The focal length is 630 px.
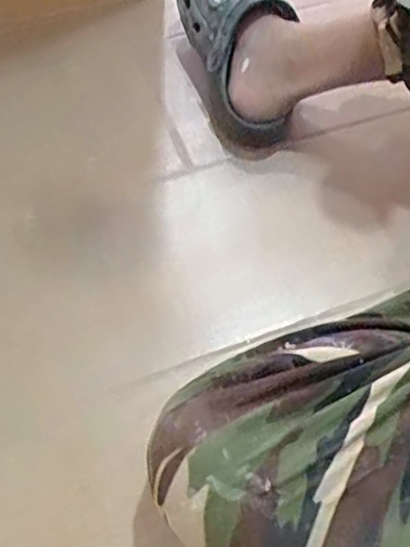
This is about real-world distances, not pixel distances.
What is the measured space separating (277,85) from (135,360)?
0.313m

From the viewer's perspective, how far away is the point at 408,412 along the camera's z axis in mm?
374

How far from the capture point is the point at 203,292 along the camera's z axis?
59.2cm

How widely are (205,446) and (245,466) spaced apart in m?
0.027

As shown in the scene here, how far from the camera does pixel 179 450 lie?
38.4cm

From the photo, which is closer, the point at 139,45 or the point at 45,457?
the point at 45,457

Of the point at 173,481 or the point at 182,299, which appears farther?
the point at 182,299

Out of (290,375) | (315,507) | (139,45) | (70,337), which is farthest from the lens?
(139,45)

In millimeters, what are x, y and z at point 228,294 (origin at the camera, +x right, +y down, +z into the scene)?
(22, 20, 588)

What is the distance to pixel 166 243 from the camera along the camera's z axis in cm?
62.1

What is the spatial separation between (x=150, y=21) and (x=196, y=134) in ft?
0.959

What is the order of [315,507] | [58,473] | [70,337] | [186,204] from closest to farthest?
[315,507]
[58,473]
[70,337]
[186,204]

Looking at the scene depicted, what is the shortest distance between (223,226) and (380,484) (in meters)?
0.327

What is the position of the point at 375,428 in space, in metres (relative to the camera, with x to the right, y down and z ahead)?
(0.101, 0.092, 0.373)

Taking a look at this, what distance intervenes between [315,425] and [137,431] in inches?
7.43

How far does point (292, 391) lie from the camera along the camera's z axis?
397 millimetres

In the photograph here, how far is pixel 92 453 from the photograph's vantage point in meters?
0.512

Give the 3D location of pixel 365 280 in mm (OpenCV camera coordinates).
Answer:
(154, 7, 595)

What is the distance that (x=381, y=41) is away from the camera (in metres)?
0.571

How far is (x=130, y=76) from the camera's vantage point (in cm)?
93.3

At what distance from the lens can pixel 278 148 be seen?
680 mm

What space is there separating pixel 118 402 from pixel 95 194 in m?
0.223

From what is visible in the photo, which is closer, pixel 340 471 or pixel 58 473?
pixel 340 471
